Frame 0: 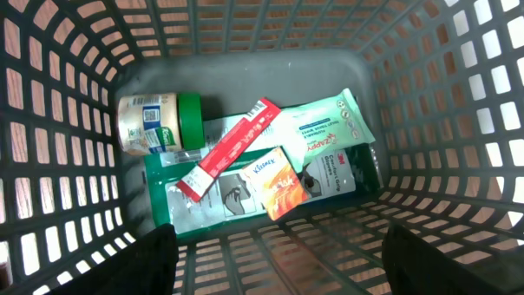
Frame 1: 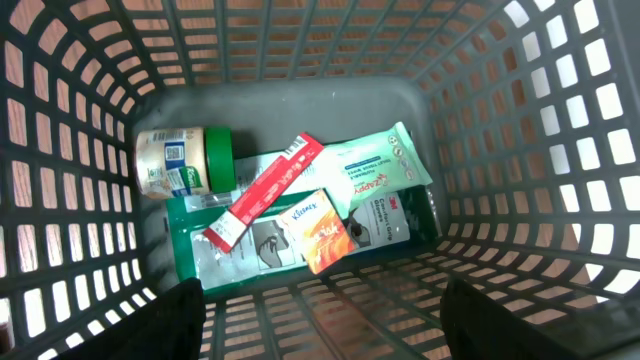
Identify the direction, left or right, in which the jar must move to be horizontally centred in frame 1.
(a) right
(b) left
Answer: a
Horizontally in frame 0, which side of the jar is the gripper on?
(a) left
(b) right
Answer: b
